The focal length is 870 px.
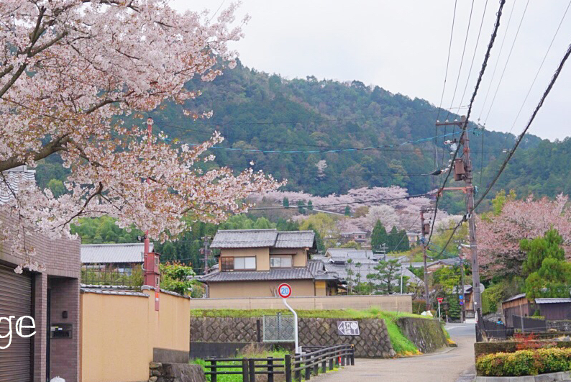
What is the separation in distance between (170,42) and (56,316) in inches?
357

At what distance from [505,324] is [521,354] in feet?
110

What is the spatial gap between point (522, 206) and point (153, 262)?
41.5 metres

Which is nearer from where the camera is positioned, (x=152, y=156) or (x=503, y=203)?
(x=152, y=156)

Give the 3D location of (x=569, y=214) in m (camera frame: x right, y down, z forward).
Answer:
(19.97, 1.50, 65.18)

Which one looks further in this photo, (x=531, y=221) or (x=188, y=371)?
(x=531, y=221)

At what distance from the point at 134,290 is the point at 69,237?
5.01m

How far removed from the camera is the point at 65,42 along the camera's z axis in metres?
12.8

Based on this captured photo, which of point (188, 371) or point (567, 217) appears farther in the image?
point (567, 217)

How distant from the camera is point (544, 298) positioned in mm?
49330

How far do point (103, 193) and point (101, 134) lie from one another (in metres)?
1.17

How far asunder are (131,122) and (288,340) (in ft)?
80.3

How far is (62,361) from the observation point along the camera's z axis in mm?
20088

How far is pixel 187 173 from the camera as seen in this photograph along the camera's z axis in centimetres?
1401

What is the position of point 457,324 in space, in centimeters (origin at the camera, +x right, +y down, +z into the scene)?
(1538, 1198, 8319)

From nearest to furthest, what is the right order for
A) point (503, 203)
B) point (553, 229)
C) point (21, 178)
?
point (21, 178) → point (553, 229) → point (503, 203)

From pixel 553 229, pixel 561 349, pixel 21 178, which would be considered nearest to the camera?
pixel 21 178

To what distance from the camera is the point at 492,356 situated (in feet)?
80.8

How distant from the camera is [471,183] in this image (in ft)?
127

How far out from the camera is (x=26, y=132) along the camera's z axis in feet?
42.2

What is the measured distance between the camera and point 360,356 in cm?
4538

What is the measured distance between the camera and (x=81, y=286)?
68.7ft

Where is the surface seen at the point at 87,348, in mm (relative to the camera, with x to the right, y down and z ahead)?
(-4748, 3776, 20807)
